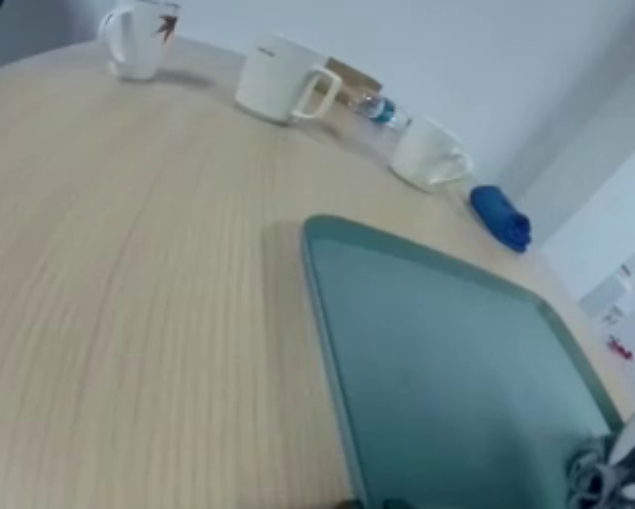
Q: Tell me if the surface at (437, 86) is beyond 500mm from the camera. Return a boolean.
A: True
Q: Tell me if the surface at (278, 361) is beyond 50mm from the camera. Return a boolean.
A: True
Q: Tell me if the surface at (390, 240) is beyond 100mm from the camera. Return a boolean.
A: True
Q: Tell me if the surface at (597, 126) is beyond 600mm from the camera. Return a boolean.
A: True
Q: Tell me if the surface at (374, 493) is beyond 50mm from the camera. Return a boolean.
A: True
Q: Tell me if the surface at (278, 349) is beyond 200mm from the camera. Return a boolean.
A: False
